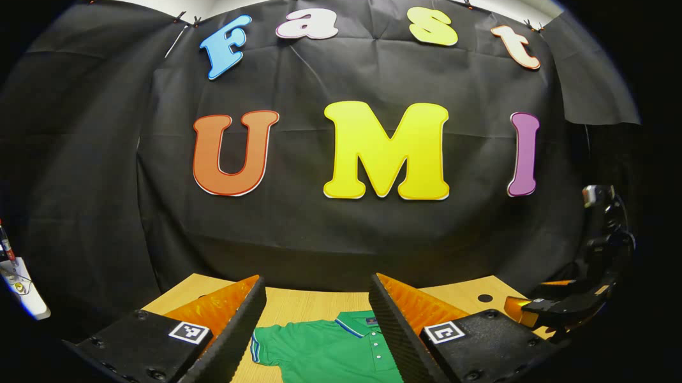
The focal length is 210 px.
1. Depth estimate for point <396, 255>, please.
539 mm
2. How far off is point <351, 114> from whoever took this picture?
498 mm
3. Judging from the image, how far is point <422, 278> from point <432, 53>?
831 mm
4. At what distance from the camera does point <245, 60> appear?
466 mm
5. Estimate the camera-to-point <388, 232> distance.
530 mm
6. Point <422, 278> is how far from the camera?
555 mm
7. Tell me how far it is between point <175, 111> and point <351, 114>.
583 mm
